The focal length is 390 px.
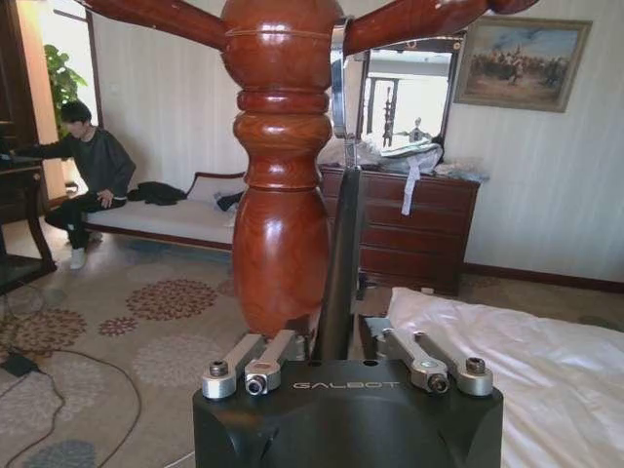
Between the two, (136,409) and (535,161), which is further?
(535,161)

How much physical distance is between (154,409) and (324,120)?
180.1 cm

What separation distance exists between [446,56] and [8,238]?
3881mm

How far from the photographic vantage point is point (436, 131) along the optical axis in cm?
306.4

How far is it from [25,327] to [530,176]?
3664mm

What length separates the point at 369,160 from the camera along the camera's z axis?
285.8 cm

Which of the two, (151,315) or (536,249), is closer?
(151,315)

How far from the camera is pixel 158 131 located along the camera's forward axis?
3538 millimetres

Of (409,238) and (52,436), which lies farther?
(409,238)

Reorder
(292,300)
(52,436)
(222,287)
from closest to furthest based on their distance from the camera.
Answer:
1. (292,300)
2. (52,436)
3. (222,287)

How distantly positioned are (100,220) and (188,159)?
0.95m

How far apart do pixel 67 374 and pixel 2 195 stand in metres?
1.49

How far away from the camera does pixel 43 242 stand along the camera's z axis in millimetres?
2784

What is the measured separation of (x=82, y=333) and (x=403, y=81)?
280.6 cm

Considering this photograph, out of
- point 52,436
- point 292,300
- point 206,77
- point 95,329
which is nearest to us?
point 292,300

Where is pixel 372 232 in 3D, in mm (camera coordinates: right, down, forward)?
(449, -53, 2949)

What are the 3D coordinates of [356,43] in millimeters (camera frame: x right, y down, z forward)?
(27, -128, 249)

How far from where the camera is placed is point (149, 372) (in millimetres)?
1908

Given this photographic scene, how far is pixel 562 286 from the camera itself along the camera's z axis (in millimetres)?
3268

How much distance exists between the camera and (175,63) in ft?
10.90

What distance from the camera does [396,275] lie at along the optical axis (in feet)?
9.96

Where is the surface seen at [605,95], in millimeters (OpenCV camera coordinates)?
(2149, -1065, 2812)

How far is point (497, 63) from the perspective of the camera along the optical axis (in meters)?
2.86
